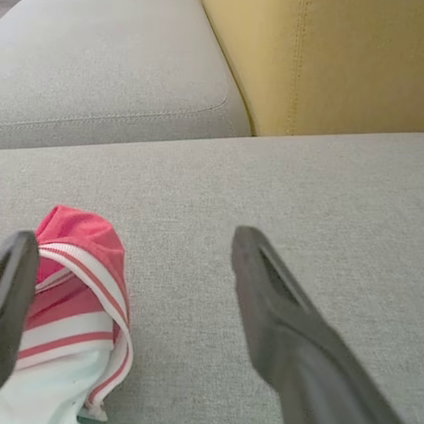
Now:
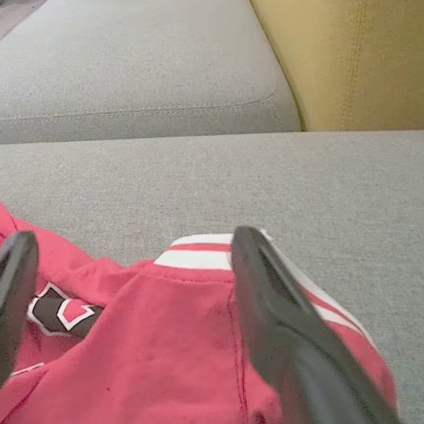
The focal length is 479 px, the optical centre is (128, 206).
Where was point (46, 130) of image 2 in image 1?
[8, 138]
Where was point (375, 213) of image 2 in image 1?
[309, 208]
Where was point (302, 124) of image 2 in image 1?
[252, 130]
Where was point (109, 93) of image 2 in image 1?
[70, 102]
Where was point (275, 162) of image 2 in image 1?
[223, 164]
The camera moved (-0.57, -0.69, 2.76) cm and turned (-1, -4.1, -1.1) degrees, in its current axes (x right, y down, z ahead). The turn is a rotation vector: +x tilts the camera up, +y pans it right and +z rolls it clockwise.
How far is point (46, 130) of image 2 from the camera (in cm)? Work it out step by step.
Match in image 1: (8, 138)
Lens distortion: small
With the camera's turn undone = (8, 138) rotated by (1, 4.1, 1.1) degrees = (45, 129)
Parallax in x = 45 - 46 = -1 px, too small to triangulate
Depth: about 66.3 cm
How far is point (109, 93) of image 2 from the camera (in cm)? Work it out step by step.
Match in image 1: (70, 102)
Lens distortion: small
With the camera's turn undone = (70, 102) rotated by (1, 4.1, 1.1) degrees = (106, 93)
Parallax in x = 106 - 109 = -3 px, too small to triangulate
Depth: about 66.8 cm
